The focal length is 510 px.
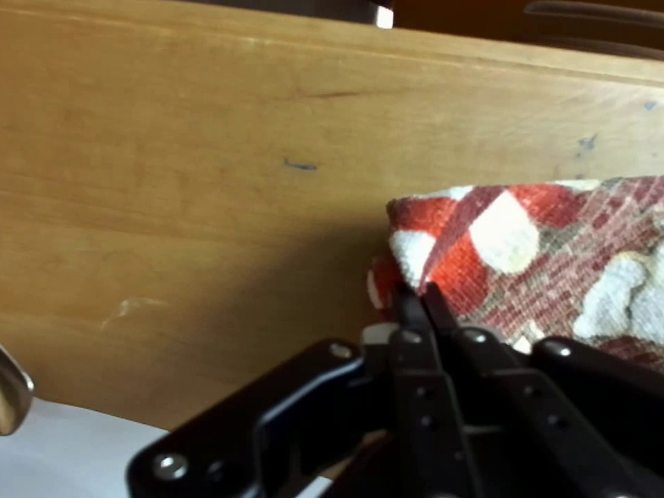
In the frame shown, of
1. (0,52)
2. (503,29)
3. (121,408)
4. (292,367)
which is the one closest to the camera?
(292,367)

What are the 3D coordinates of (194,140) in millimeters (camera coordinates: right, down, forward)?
(-58, -46, 215)

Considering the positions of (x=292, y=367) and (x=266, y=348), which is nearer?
(x=292, y=367)

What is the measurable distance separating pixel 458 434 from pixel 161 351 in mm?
173

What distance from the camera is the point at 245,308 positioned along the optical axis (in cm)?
22.7

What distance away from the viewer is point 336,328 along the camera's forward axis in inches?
9.11

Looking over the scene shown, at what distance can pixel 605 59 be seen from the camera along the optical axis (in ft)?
0.728

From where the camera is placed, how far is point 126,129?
213 mm

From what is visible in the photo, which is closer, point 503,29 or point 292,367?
point 292,367

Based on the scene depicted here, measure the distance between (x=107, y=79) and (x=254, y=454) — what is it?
0.588 ft

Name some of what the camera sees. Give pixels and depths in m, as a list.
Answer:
- cloth (545, 256): 0.175 m

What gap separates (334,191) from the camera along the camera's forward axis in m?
0.222

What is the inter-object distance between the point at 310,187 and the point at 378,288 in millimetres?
66

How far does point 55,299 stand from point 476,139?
0.648 feet

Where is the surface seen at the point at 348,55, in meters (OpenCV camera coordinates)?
(0.007, -0.081, 0.214)

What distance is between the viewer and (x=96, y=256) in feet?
0.722

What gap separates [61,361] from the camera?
22.6cm

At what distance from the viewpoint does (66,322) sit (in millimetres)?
224
